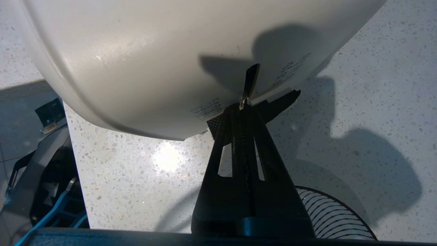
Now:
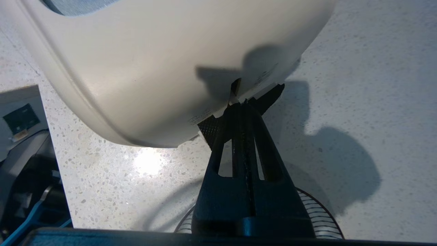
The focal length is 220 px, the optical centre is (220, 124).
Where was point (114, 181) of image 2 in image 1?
[130, 179]
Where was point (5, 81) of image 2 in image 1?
[26, 72]
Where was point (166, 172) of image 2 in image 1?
[184, 171]
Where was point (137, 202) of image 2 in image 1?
[153, 201]
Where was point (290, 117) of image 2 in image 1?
[322, 115]
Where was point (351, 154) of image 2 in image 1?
[393, 159]
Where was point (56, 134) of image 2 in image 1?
[73, 127]
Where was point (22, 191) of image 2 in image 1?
[50, 181]
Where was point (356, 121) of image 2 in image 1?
[400, 122]
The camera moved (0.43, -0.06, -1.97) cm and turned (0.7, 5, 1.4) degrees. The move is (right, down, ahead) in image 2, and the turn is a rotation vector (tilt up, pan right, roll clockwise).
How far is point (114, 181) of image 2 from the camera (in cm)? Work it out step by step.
Match in image 1: (130, 179)
Lens distortion: small
Corrected for the turn = (130, 179) rotated by (-0.7, -5, -1.4) degrees = (108, 187)
Disparity in x = 108 - 114 = -6 px, too small to triangulate
Depth by eye: about 23.3 cm
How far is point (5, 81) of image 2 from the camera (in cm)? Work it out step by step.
Match in image 1: (26, 72)
Lens distortion: too large to triangulate
Depth by eye: about 22.5 cm
